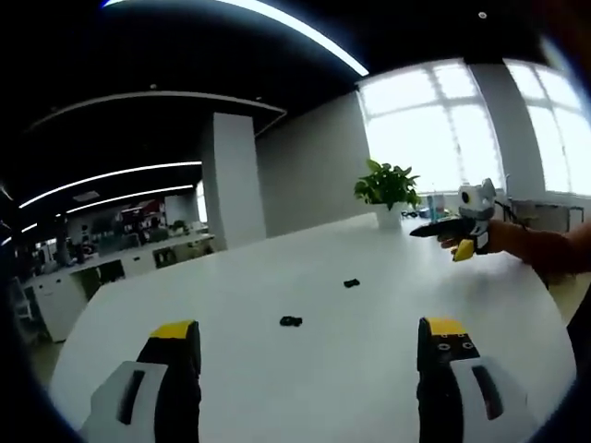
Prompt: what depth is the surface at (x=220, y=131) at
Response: Roughly 2.282 m

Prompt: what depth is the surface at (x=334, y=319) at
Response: Roughly 0.267 m

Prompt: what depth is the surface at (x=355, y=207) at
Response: Roughly 2.590 m

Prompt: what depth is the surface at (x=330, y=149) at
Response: Roughly 2.647 m

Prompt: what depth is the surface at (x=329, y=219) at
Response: Roughly 2.903 m

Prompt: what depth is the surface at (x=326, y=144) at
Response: Roughly 2.668 m

